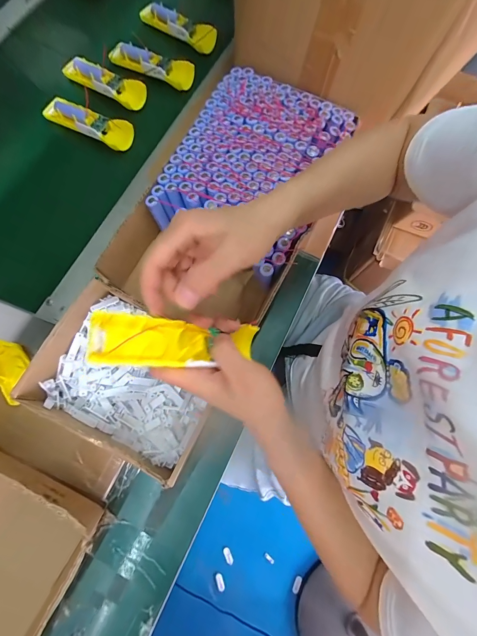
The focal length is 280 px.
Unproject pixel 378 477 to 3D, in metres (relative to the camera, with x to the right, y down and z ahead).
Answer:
(0.108, 0.122, 0.219)

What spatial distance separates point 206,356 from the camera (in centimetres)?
26.1

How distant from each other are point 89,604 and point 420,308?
48.8 centimetres

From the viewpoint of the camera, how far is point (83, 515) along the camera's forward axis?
0.304 metres

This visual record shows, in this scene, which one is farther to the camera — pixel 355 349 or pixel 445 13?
pixel 445 13

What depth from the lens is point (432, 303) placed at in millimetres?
221

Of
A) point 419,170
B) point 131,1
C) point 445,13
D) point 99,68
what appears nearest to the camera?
point 419,170

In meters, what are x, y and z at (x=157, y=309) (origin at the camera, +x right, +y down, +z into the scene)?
(-0.070, -0.008, 0.246)

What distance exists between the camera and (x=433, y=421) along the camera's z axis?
0.196 meters

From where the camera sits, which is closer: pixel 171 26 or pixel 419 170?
pixel 419 170

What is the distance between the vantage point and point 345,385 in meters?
0.283

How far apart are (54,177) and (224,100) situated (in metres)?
0.534

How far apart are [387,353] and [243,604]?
1.145 metres

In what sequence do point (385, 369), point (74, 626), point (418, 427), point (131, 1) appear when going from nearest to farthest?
point (418, 427) → point (385, 369) → point (74, 626) → point (131, 1)

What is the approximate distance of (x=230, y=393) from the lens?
0.239 m

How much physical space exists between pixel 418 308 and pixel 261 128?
355 mm

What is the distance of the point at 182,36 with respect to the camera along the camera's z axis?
0.532 metres

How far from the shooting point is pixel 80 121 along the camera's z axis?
47.4cm

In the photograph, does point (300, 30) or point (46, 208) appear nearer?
point (300, 30)

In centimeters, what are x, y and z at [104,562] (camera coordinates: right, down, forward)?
(-16.6, 30.2, 35.2)

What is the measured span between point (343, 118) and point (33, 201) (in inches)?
29.03

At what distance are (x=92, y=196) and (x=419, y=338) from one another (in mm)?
850

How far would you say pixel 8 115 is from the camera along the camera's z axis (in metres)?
0.621
